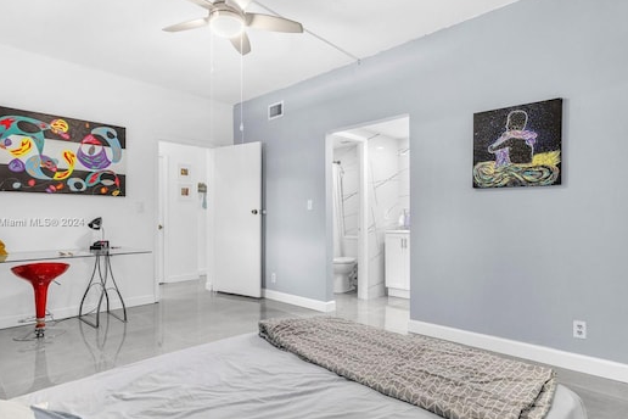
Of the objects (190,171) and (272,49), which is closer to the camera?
(272,49)

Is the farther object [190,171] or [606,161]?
[190,171]

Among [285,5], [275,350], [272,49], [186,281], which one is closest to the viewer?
[275,350]

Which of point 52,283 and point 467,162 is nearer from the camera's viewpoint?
point 467,162

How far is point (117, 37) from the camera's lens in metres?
3.64

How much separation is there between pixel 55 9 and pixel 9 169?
1624mm

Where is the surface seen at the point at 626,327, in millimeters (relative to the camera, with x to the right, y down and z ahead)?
(2030, 765, 2486)

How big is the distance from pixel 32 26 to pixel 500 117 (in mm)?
4008

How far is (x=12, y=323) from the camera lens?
3.77 metres

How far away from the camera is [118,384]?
54.1 inches

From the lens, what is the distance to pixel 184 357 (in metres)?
1.65

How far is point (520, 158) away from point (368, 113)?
1614 mm

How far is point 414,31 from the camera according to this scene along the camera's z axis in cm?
350

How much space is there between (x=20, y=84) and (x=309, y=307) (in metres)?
3.79

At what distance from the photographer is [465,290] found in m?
3.25

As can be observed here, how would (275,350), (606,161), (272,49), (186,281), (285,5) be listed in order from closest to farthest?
(275,350)
(606,161)
(285,5)
(272,49)
(186,281)

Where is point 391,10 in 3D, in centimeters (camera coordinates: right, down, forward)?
(62, -158, 316)

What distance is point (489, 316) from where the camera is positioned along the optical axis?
122 inches

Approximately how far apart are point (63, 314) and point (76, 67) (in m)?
2.64

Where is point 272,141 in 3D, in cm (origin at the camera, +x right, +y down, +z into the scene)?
(-55, -89, 520)

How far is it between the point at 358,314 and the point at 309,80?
279 centimetres

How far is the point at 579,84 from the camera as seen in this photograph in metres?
2.72

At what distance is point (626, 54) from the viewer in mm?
2538
